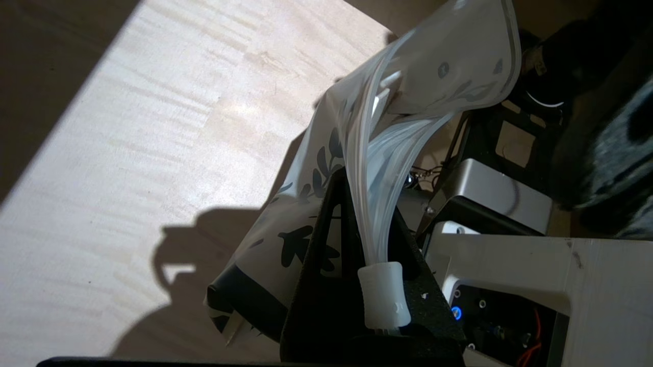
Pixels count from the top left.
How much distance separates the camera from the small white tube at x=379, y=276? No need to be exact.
0.06 m, roughly.
